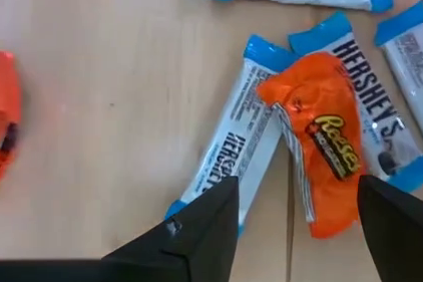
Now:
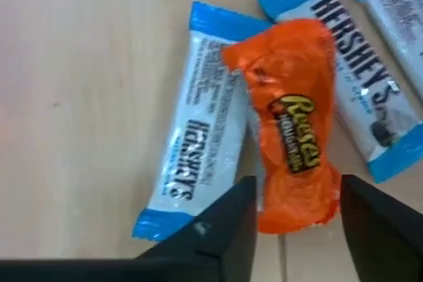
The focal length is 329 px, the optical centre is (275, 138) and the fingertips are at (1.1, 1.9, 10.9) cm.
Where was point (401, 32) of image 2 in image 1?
[413, 77]
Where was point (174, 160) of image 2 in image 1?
[210, 164]
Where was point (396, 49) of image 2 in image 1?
[407, 91]
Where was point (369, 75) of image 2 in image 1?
[379, 111]
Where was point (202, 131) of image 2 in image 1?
[239, 144]
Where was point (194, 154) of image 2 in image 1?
[228, 161]
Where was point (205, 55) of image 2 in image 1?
[253, 81]
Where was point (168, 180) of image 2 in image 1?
[202, 180]
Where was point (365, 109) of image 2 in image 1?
[374, 140]
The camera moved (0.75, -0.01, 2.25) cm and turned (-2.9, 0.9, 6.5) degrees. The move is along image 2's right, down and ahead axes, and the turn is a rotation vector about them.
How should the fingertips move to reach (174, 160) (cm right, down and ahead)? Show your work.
Match in image 1: (210, 164)
Lens distortion: small
Corrected for the turn = (210, 164) rotated by (2.9, -0.9, -6.5) degrees = (207, 155)
Shift in x = 207 - 174 = 33 px
Pixels from centre = 207 - 275 = -68 px
Depth = (focal length * move right - pixels from centre * move ahead) / shift = (329 * 0.75 - (-68) * 2.25) / 33 = (246.75 - (-153)) / 33 = 399.75 / 33 = 12.1 cm
Right of the camera = (x - centre x) * depth / focal length = (174 - 275) * 12.1 / 329 = -3.7 cm
Down from the camera = (y - centre y) * depth / focal length = (160 - 138) * 12.1 / 329 = 0.8 cm
From the fingertips = (right, down, depth) - fingertips = (-3.7, 0.8, 12.1) - (1.1, 1.9, 10.9) = (-4.8, -1.1, 1.2) cm
If I closed now, would that point be between the fingertips? maybe
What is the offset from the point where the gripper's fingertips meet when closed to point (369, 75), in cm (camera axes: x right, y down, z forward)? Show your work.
Match in image 1: (379, 111)
Lens distortion: small
Corrected for the turn = (379, 111) rotated by (2.9, -0.9, -6.5) degrees = (369, 83)
Shift in y = 83 - 75 = 8 px, too small to triangulate
Depth ≈ 14.2 cm
Right of the camera = (x - centre x) * depth / focal length = (369 - 275) * 14.2 / 329 = 4.1 cm
Down from the camera = (y - centre y) * depth / focal length = (75 - 138) * 14.2 / 329 = -2.7 cm
From the fingertips = (right, down, depth) - fingertips = (4.1, -2.7, 14.2) - (1.1, 1.9, 10.9) = (3.0, -4.6, 3.3) cm
If I closed now, would that point be between the fingertips? no
